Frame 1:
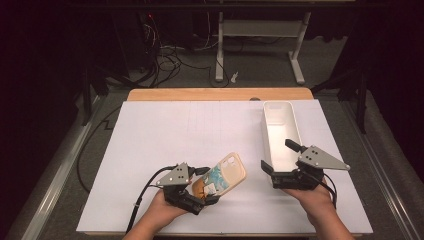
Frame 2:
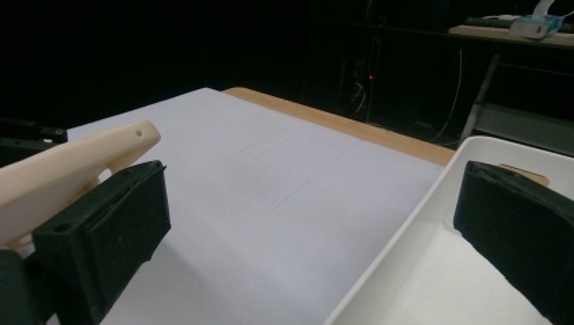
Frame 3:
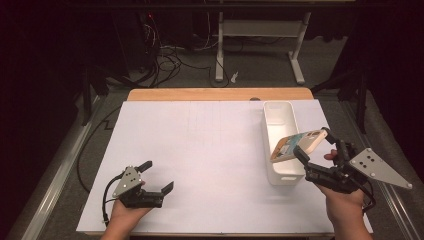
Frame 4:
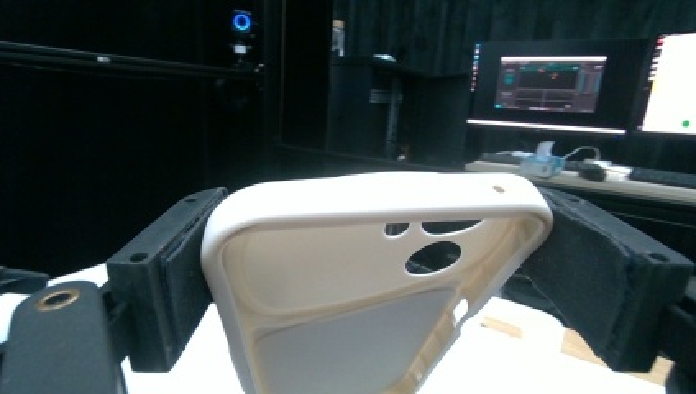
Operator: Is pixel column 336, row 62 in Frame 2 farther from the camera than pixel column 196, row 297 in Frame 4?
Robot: Yes.
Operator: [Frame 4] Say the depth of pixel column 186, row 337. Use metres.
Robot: 0.076 meters.
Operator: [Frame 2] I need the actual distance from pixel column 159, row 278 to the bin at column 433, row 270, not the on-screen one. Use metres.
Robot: 0.240 meters.
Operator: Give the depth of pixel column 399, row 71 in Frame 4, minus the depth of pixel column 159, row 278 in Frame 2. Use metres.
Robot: 1.708 meters.
